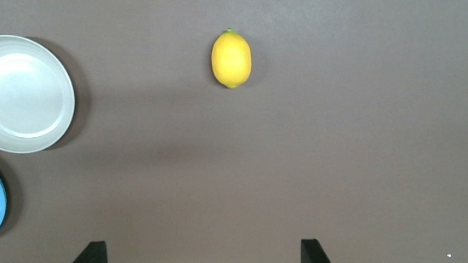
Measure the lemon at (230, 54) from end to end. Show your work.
Actual size ≈ 9.1 cm
Edge pixels: (228, 29), (233, 87)
Apparent size = √((233 − 228)² + (87 − 29)²) = 58 px
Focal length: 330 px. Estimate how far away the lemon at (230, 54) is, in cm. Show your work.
Distance from the camera = focal length × actual size / apparent size = 330 × 9.1 / 58 = 51.8 cm
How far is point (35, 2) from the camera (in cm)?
52.6
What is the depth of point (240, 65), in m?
0.499
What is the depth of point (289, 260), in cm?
64.7
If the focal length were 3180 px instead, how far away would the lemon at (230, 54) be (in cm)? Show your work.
Distance from the camera = focal length × actual size / apparent size = 3180 × 9.1 / 58 = 498.9 cm
